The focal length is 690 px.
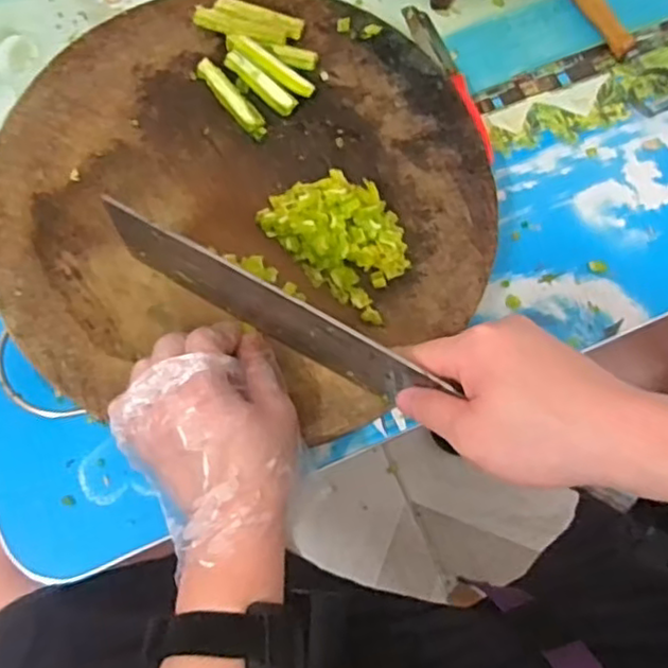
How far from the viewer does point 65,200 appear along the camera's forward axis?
0.469 metres

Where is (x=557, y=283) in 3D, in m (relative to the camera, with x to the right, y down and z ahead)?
(0.169, -0.038, 0.521)

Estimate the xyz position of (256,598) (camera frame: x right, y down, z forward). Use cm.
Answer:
(-4.0, 13.5, 35.9)

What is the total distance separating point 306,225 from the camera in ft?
1.493

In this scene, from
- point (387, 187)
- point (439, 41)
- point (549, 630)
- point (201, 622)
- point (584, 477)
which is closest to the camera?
point (584, 477)

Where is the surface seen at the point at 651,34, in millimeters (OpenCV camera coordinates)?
(271, -255, 583)

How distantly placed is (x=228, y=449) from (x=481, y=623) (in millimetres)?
208

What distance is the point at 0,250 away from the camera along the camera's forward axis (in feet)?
1.496

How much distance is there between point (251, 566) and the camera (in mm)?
363

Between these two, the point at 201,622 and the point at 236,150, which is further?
the point at 236,150

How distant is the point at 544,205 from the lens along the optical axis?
1.760 feet

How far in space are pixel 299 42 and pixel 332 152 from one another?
0.091m

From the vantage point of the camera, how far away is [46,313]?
1.462ft

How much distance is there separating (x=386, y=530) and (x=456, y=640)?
48.7 centimetres

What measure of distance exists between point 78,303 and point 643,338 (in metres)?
0.492

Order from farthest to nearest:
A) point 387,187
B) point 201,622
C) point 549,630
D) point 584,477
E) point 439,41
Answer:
point 439,41 > point 387,187 > point 549,630 > point 201,622 > point 584,477

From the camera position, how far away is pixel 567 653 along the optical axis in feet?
1.272

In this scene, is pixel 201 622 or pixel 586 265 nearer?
pixel 201 622

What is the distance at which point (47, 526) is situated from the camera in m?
0.455

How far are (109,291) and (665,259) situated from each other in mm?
407

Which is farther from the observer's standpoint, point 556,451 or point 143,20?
point 143,20

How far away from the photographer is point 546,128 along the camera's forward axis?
55.5 centimetres

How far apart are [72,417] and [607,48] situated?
1.675ft
